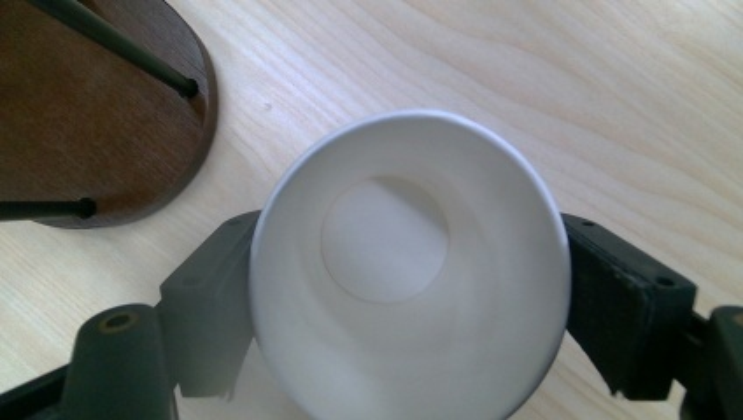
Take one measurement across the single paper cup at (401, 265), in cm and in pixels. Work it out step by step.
True span: about 6.7 cm
Opposite edges: (251, 265), (566, 265)
Apparent span = 566 - 251 = 315 px
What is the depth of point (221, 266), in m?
0.071
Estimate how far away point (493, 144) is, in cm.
8.0
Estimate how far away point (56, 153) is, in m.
0.155
